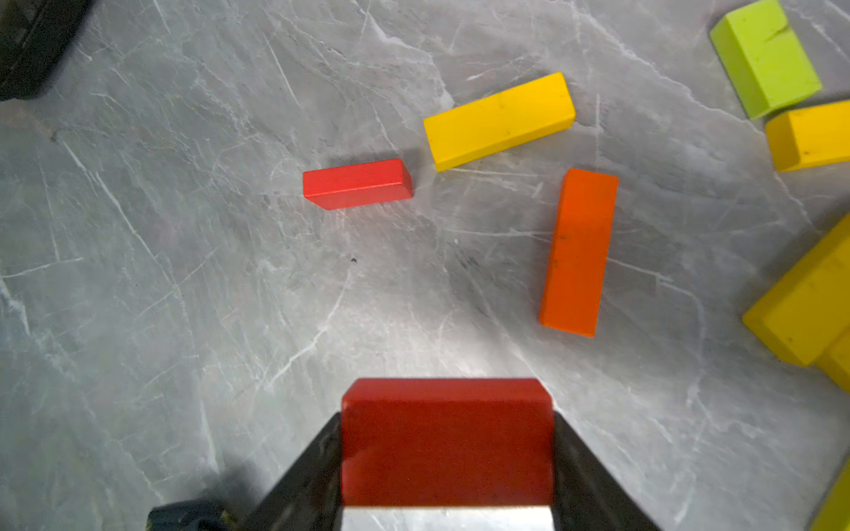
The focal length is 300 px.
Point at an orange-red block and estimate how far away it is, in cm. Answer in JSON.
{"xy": [589, 190], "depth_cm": 17.5}
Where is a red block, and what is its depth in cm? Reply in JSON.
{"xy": [446, 443], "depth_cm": 8.1}
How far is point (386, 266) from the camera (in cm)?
19.7
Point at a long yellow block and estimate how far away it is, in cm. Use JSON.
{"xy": [529, 111], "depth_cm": 18.3}
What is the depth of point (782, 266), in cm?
17.4
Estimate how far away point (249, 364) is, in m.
0.199
